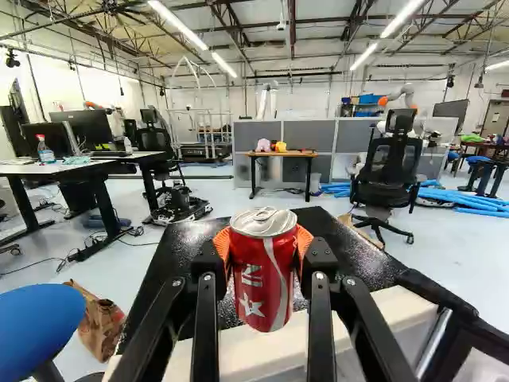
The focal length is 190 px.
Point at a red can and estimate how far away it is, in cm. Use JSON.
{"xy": [255, 278], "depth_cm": 15.3}
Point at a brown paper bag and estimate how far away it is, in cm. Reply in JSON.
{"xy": [99, 328], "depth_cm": 88.1}
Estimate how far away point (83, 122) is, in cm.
176.4
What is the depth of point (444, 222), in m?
2.268
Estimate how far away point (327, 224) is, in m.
0.509
